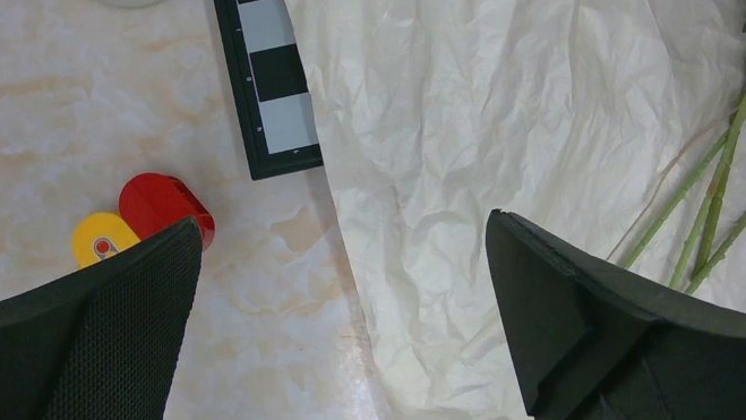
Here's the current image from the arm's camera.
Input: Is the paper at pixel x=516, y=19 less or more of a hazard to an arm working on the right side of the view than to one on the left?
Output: more
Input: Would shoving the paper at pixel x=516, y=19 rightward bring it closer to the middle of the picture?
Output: no
